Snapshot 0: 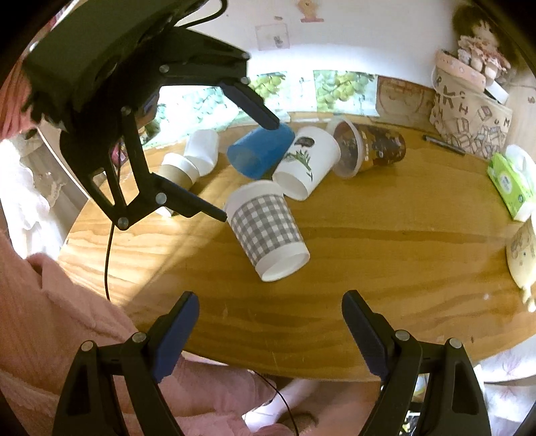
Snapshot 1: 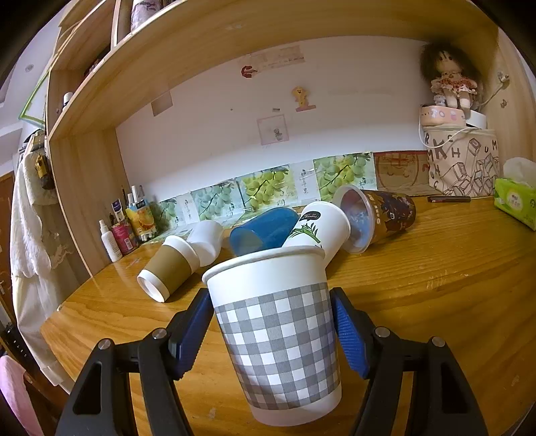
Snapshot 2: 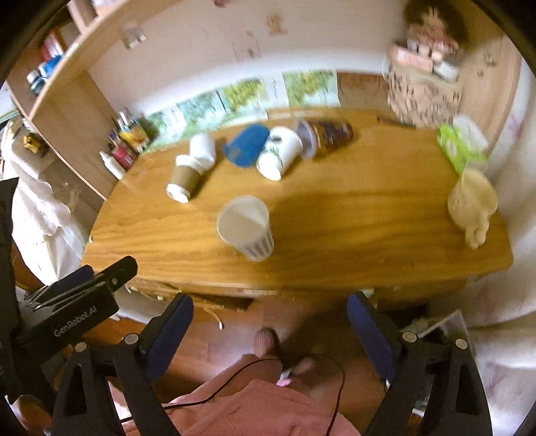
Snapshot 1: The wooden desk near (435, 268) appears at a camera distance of 18 cm.
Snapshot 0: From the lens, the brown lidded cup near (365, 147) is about 22 cm away.
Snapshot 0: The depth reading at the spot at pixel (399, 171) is 27 cm.
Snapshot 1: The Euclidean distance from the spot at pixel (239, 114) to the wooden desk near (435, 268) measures 52 cm.
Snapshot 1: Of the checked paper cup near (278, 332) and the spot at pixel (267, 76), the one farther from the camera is the spot at pixel (267, 76).
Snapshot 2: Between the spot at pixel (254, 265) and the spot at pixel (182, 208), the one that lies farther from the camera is the spot at pixel (182, 208).
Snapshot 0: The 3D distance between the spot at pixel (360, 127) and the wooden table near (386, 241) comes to 15 cm.
